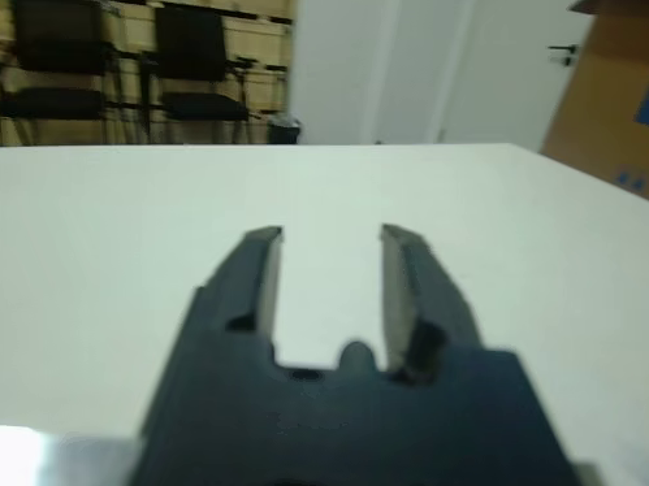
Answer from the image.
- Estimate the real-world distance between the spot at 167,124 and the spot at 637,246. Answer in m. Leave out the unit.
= 1.9
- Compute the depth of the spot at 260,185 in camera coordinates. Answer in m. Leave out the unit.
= 0.5
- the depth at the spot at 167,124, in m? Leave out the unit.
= 1.8
